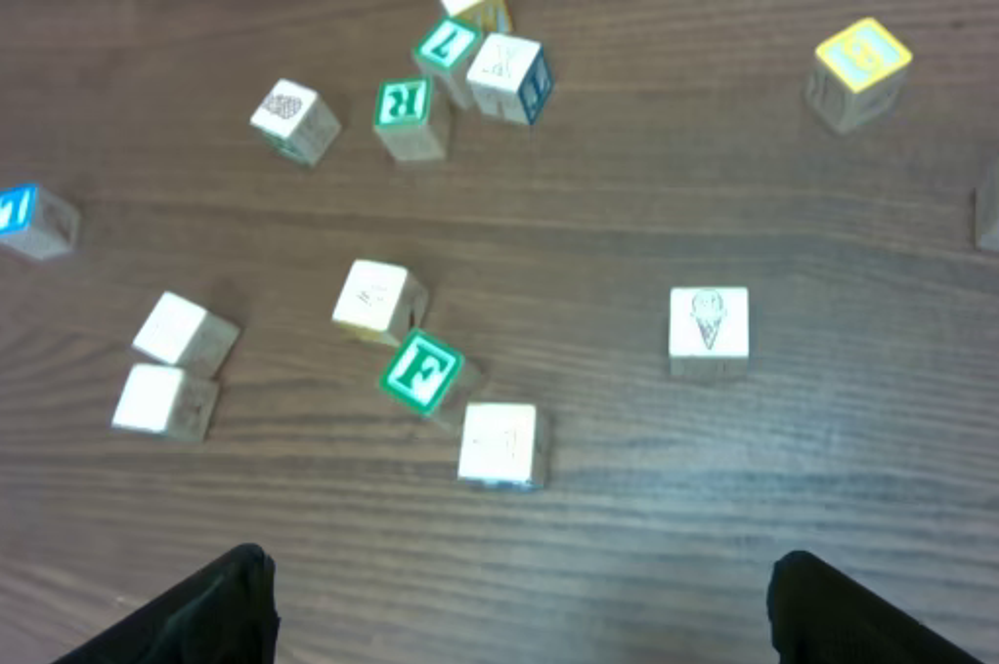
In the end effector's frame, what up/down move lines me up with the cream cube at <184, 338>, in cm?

Down 5.2 centimeters

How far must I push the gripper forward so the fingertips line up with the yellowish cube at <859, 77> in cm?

22.3 centimeters

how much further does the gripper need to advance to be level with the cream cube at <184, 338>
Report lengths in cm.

20.9 centimeters

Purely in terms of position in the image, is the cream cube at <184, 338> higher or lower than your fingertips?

Higher

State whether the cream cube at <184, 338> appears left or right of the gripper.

Left

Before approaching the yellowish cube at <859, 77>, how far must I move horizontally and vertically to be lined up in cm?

Right 13.7 centimeters, then up 6.5 centimeters

